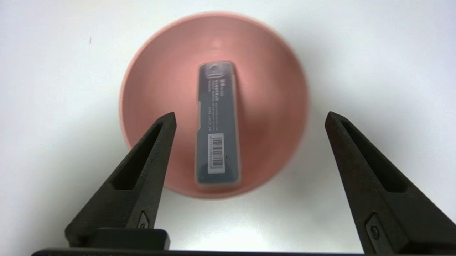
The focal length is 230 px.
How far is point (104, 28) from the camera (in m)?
0.282
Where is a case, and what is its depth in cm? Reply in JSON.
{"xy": [217, 123], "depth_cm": 19.9}
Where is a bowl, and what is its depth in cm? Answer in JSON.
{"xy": [267, 106], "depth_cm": 23.8}
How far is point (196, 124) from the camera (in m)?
0.250
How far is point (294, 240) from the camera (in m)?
0.238
